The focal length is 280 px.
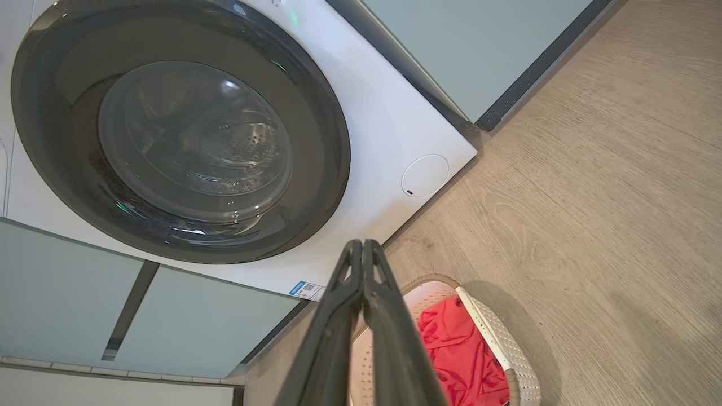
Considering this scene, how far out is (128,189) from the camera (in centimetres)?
48.9

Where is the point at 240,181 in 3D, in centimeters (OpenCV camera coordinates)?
(-23.4, -3.7, 55.2)

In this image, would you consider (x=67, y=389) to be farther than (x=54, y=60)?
Yes

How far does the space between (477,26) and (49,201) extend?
2.644 ft

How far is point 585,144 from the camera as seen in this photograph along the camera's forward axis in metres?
0.483

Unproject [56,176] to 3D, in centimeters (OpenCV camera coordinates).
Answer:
(-48.4, -3.7, 42.4)

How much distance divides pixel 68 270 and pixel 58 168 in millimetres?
291

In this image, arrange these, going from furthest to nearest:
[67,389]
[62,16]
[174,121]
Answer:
[67,389] → [174,121] → [62,16]

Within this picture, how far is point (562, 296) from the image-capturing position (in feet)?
1.362

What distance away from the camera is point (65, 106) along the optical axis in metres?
0.383

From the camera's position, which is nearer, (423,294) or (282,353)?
(423,294)

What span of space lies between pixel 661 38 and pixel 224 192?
2.779 ft

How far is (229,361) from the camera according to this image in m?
0.965

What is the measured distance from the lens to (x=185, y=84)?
0.421 m

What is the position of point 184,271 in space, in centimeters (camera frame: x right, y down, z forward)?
(-40.9, 16.8, 64.6)

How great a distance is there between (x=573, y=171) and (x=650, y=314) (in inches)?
9.66

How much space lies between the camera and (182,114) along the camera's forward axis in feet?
1.484

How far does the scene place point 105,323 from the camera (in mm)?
696

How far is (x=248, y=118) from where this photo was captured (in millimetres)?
472

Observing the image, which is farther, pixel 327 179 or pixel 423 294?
pixel 327 179

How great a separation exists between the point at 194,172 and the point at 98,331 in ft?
1.938

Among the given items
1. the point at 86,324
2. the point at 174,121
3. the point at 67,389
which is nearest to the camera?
the point at 174,121

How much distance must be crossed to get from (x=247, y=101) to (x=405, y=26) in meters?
0.282
